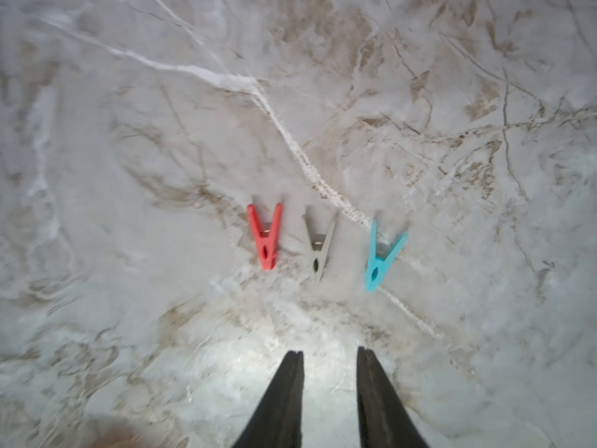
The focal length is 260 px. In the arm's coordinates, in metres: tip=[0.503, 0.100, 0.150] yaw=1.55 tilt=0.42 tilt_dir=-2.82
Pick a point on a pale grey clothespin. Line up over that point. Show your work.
Pale grey clothespin: at (316, 257)
Where the gripper would land: (355, 266)
Error right in the image ≈ -0.032 m
Error up in the image ≈ 0.009 m
Image right, in the arm's axes = (cos(yaw), sin(yaw)) = (cos(1.55), sin(1.55)) = (0.021, 1.000)
Image up, in the arm's axes = (-sin(yaw), cos(yaw)) = (-1.000, 0.021)
Move = error right × image right + error up × image up = -0.032 × (0.021, 1.000) + 0.009 × (-1.000, 0.021) = (-0.010, -0.032) m
New position = tip + move = (0.503, 0.100) + (-0.010, -0.032) = (0.493, 0.068) m
Distance to move = √((-0.010)² + (-0.032)²) = 0.034 m
Lined up already (within 0.02 m)? 0.034 ≥ 0.02, so no
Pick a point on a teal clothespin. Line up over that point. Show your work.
Teal clothespin: at (378, 264)
Where the gripper would land: (355, 266)
Error right in the image ≈ 0.019 m
Error up in the image ≈ 0.005 m
Image right, in the arm's axes = (cos(yaw), sin(yaw)) = (cos(1.55), sin(1.55)) = (0.021, 1.000)
Image up, in the arm's axes = (-sin(yaw), cos(yaw)) = (-1.000, 0.021)
Move = error right × image right + error up × image up = 0.019 × (0.021, 1.000) + 0.005 × (-1.000, 0.021) = (-0.005, 0.019) m
New position = tip + move = (0.503, 0.100) + (-0.005, 0.019) = (0.498, 0.119) m
Distance to move = √((-0.005)² + 0.019²) = 0.01965 m
Lined up already (within 0.02 m)? 0.01965 < 0.02, so yes
